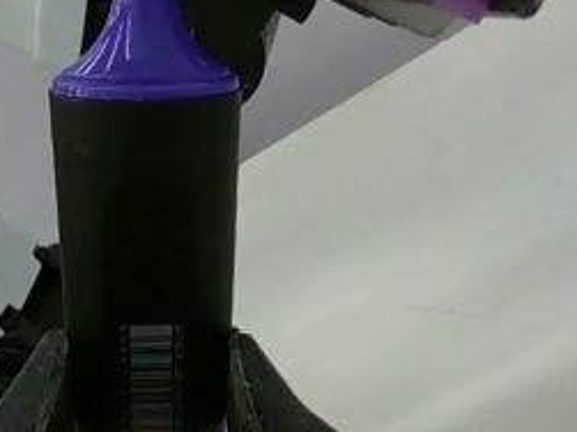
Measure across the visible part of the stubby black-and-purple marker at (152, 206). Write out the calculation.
Real size ~ 2.6 cm
Endpoints: (58, 212), (235, 202)
Apparent size = sqrt((235 - 58)**2 + (212 - 202)**2) = 177 px
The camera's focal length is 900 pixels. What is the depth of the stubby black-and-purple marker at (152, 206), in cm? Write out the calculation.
Distance from the camera = focal length * real size / apparent size = 900 * 2.6 / 177 = 13.2 cm
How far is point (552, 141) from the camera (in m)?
0.561
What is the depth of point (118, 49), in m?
0.126
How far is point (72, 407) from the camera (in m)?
0.111
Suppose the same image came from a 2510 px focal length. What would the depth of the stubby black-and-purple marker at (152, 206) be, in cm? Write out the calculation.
Distance from the camera = focal length * real size / apparent size = 2510 * 2.6 / 177 = 36.9 cm
